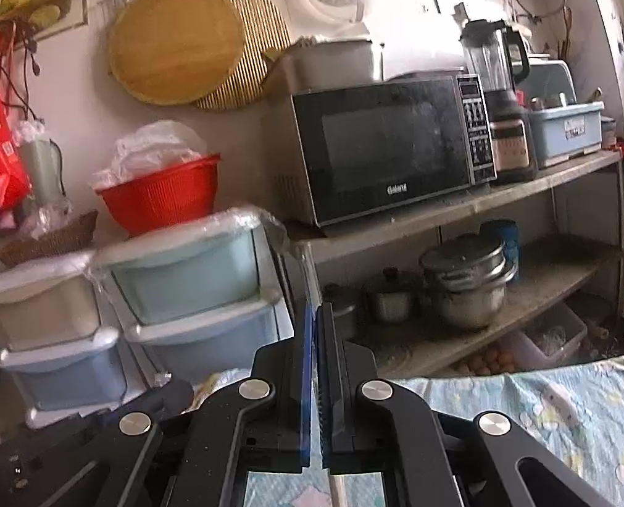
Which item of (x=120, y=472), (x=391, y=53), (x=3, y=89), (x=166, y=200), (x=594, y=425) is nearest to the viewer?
(x=120, y=472)

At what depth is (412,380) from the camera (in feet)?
1.893

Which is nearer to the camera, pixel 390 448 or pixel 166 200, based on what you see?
pixel 390 448

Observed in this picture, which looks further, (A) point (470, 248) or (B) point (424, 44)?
(B) point (424, 44)

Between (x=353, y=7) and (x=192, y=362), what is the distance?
1035 mm

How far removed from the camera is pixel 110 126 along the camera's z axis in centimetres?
87.0

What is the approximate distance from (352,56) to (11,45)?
3.220 ft

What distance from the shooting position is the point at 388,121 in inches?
28.28

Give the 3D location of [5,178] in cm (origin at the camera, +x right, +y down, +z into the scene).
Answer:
(-74.0, -16.2, 67.9)

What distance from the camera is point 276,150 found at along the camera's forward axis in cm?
85.6

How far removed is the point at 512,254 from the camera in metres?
0.975

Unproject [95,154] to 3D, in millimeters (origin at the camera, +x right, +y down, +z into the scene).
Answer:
(-582, -254, 875)

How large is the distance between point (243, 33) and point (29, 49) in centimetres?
64.4

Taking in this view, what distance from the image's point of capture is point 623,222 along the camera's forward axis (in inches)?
39.67

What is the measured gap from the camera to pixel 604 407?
36.8 cm

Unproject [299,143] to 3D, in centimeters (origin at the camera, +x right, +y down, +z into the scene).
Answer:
(-2.4, -20.1, 67.5)

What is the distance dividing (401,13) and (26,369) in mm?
1443

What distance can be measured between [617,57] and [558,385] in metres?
1.462

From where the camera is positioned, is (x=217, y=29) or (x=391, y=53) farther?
(x=391, y=53)

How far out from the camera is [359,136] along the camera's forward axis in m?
0.706

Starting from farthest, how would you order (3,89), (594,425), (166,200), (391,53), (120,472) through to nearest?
(391,53) → (3,89) → (166,200) → (594,425) → (120,472)

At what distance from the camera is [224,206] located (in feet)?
3.276

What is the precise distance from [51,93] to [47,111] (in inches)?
2.04
